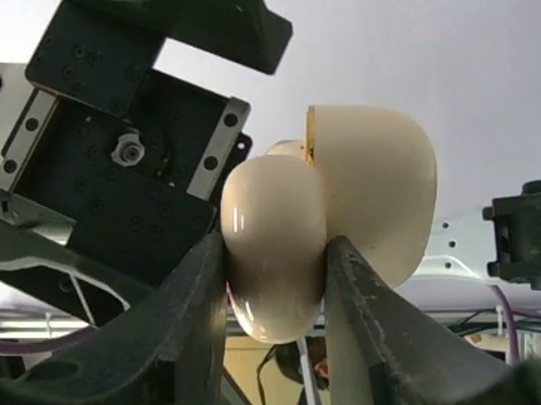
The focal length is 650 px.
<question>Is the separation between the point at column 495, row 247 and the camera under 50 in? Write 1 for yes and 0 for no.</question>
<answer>1</answer>
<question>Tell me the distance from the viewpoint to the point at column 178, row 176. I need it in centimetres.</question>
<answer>Around 28.1 cm</answer>
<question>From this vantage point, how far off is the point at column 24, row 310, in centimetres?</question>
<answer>Around 107.9 cm</answer>
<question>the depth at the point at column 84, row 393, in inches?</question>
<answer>Around 1.6 in</answer>
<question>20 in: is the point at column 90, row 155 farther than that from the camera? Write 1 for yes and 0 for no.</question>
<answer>0</answer>
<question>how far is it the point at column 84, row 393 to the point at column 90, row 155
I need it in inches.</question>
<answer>Around 9.9 in</answer>
